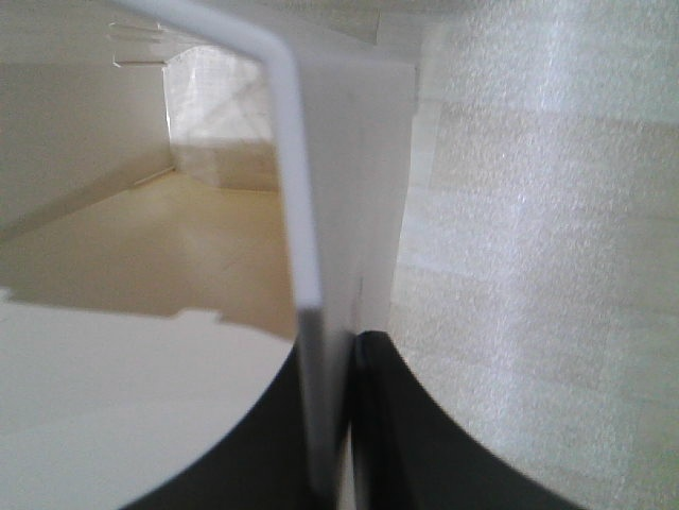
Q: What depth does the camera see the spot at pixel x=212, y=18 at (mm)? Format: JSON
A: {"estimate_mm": 110}
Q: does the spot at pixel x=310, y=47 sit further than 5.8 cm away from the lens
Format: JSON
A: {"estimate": true}
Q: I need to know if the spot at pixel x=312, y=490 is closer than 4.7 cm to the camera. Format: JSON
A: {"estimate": false}
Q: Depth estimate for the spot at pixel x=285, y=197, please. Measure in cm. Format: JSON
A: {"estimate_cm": 8.0}
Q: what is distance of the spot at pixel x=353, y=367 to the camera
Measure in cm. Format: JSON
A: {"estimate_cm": 10.7}
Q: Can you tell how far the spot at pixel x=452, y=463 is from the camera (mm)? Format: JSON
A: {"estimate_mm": 52}
